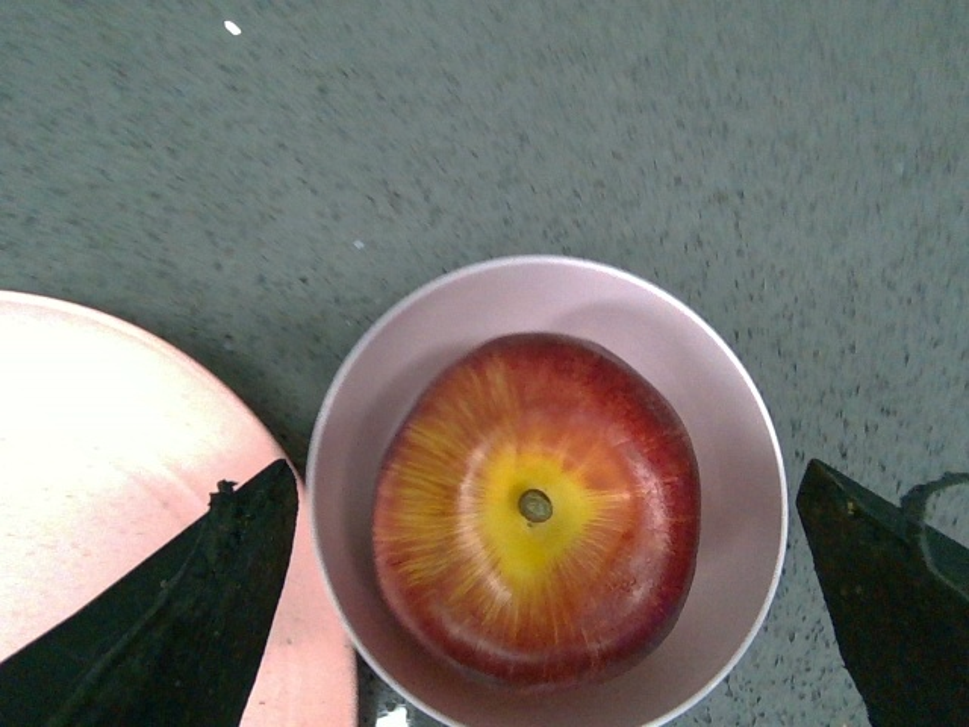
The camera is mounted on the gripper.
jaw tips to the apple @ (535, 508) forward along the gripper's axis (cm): 1.2
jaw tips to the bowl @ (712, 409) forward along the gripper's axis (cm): 5.6
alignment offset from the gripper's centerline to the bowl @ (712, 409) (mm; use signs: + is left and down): [-51, 22]
